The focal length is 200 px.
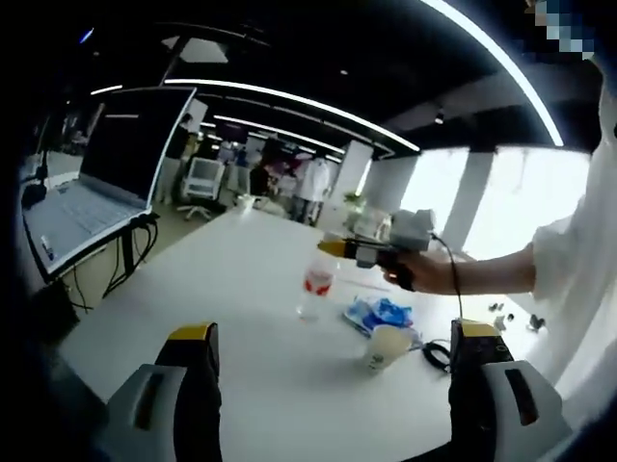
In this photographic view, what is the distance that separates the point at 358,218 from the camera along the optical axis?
3.531 m

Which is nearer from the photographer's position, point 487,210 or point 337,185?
point 487,210

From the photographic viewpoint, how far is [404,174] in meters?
4.869

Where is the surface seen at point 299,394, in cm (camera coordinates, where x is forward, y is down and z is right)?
(23.3, 22.9, -4.3)

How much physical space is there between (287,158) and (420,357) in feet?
11.413

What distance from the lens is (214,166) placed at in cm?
228.5

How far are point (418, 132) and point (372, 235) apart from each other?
101.24 inches

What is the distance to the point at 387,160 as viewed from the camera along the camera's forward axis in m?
5.966

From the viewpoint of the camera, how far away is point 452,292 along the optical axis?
29.1cm

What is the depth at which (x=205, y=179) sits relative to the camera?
2302 mm

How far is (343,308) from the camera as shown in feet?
1.684

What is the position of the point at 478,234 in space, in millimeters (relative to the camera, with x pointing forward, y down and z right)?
(2411, -49, 2179)

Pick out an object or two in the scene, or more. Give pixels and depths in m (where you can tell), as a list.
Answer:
- paper cup [387,348]: 0.293 m
- crumpled blue packet [378,314]: 0.476 m
- laptop [95,177]
- table [212,290]: 0.381 m
- bottle [314,286]: 0.355 m

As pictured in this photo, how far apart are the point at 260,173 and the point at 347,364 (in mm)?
2814

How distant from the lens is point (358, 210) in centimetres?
368.3

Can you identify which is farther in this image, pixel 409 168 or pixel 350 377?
pixel 409 168

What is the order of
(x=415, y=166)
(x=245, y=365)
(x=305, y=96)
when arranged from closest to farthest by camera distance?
1. (x=245, y=365)
2. (x=305, y=96)
3. (x=415, y=166)

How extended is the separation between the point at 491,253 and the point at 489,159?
1518 mm
